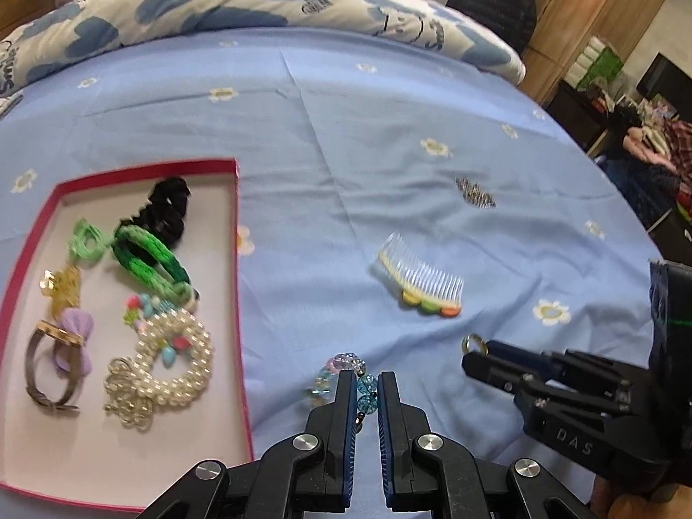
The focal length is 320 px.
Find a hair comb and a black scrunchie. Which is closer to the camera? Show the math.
Hair comb: at (423, 283), depth ≈ 27.3 cm
Black scrunchie: at (167, 208), depth ≈ 22.0 cm
Comparison: 22.0 < 27.3
Closer to the camera: black scrunchie
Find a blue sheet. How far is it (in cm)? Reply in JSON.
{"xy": [379, 131], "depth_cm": 40.9}
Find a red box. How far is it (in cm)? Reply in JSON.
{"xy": [217, 425], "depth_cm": 16.8}
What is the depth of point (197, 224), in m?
0.245
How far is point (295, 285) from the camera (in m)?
0.241
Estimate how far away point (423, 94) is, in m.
0.550
